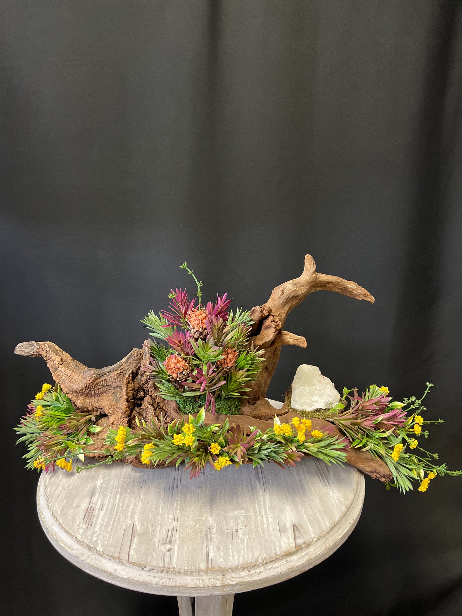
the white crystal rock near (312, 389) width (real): 9 centimetres
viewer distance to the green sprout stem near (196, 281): 98 centimetres
